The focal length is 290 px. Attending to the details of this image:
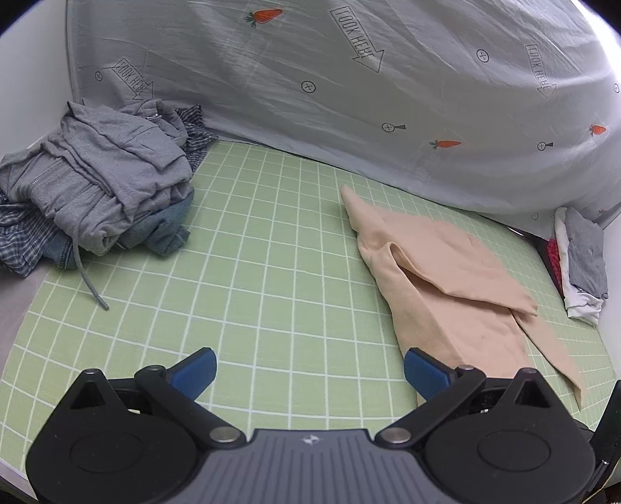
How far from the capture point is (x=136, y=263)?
320mm

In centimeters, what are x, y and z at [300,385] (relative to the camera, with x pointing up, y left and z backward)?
(-10.8, 0.9, -28.9)

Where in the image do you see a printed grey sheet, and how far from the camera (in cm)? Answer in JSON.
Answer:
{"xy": [349, 78], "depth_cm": 46.1}

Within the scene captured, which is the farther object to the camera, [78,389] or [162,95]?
[162,95]

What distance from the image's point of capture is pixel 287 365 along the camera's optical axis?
0.30 metres

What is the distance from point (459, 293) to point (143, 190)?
19.28 inches

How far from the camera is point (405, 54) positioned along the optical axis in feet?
1.29

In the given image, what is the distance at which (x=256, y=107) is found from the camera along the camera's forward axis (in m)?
0.53

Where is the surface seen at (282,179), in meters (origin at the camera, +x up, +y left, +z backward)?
(0.197, 0.052, -0.526)

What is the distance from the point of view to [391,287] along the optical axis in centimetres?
38.0

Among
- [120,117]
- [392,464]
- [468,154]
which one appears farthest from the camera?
[468,154]

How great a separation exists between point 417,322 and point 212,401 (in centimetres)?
25.5

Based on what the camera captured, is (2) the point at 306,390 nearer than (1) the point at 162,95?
Yes

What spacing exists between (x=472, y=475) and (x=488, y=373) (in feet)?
1.35

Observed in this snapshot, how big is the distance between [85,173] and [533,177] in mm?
951

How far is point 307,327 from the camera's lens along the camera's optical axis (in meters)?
0.34

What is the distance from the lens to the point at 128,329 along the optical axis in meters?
0.27

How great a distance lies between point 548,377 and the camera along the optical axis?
40.3cm
